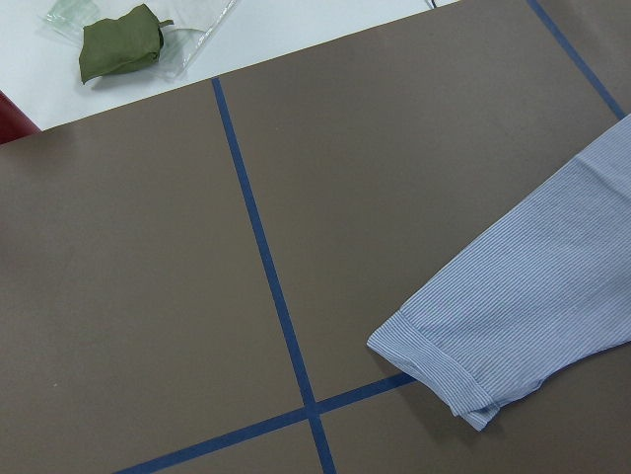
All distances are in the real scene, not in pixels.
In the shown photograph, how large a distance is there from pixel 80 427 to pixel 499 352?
0.37 metres

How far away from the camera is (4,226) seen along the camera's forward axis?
49.7 cm

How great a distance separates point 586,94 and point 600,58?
0.06m

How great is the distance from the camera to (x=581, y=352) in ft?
1.28

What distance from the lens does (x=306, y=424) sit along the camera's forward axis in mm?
389

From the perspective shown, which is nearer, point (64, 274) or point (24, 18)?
point (64, 274)

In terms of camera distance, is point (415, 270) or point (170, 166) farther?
point (170, 166)

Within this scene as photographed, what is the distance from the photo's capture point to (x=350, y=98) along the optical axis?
0.53 m

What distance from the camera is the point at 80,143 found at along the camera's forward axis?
21.03 inches

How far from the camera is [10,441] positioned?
0.40 m

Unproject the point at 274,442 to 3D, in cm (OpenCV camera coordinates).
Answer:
(-3.5, 17.0, 38.5)

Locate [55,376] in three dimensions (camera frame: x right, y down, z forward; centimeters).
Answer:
(-24.2, 12.7, 42.5)

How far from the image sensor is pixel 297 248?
456 millimetres

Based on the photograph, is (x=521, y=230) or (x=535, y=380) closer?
(x=535, y=380)

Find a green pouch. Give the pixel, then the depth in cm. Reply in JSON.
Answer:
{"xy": [120, 41], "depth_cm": 68.4}

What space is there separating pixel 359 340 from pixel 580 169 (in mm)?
281

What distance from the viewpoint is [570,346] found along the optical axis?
39.2 centimetres

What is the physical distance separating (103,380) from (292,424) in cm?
17.9
